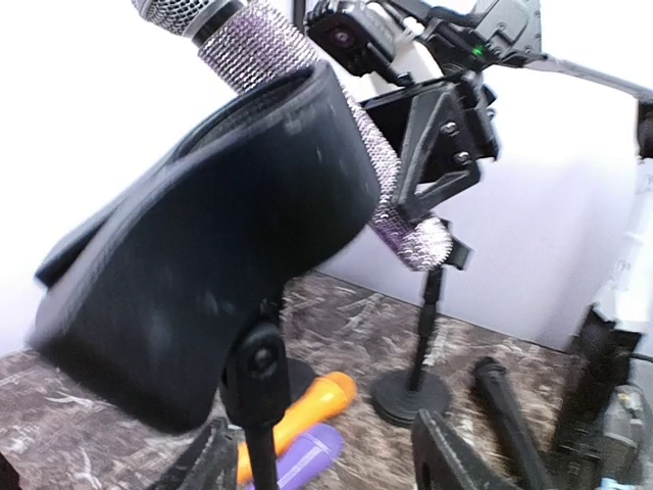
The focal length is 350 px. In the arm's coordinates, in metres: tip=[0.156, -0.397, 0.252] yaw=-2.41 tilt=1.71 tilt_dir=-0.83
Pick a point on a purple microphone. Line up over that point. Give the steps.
Purple microphone: at (316, 449)
Spot straight below the gripper: (326, 432)
Gap right in the image ~ -0.005 m
Gap up in the image ~ 0.164 m, ignoring height (the point only appears below the landing spot because of the viewpoint)
Image right, in the arm's axes = (cos(yaw), sin(yaw)) = (cos(-2.41), sin(-2.41)) = (-0.744, -0.668)
Image up, in the arm's axes = (-sin(yaw), cos(yaw)) = (0.668, -0.744)
Move = gap right * image right + gap up * image up = -0.005 * (-0.744, -0.668) + 0.164 * (0.668, -0.744) = (0.113, -0.119) m
Target = tip + move = (0.156, -0.397) + (0.113, -0.119) = (0.269, -0.516) m
Distance to move = sqrt(0.113**2 + (-0.119)**2) = 0.164 m
Lined up before the move (within 0.02 m)? 0.164 >= 0.02, so no
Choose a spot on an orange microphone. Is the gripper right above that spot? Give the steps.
Orange microphone: at (330, 395)
Spot straight below the gripper: (326, 432)
Gap right in the image ~ 0.010 m
Gap up in the image ~ 0.249 m
Image right, in the arm's axes = (cos(yaw), sin(yaw)) = (cos(-2.41), sin(-2.41)) = (-0.744, -0.668)
Image up, in the arm's axes = (-sin(yaw), cos(yaw)) = (0.668, -0.744)
Move = gap right * image right + gap up * image up = 0.010 * (-0.744, -0.668) + 0.249 * (0.668, -0.744) = (0.159, -0.192) m
Target = tip + move = (0.156, -0.397) + (0.159, -0.192) = (0.315, -0.589) m
Distance to move = sqrt(0.159**2 + (-0.192)**2) = 0.249 m
Lined up (within 0.02 m)? 0.249 >= 0.02, so no
